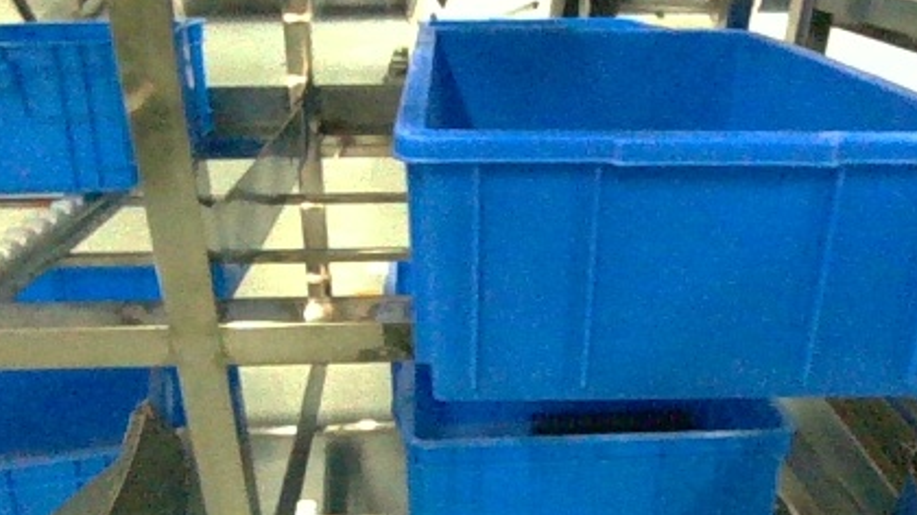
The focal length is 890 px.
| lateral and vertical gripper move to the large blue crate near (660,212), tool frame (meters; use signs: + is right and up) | [0.089, -0.157] |
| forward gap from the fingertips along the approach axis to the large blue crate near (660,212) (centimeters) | 36.1 |
